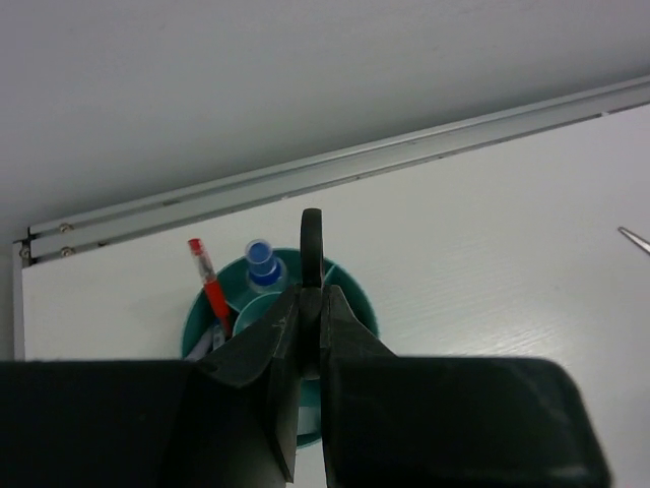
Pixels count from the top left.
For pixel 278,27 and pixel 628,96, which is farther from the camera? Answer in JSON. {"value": "pixel 628,96"}
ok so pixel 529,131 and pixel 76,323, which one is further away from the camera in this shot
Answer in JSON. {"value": "pixel 529,131"}
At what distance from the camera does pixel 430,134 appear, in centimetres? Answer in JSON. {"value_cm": 50.2}
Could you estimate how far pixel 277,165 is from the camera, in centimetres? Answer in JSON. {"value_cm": 48.1}
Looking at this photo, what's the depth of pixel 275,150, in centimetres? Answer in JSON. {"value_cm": 48.4}
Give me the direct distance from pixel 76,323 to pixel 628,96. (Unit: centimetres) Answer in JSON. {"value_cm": 71.4}
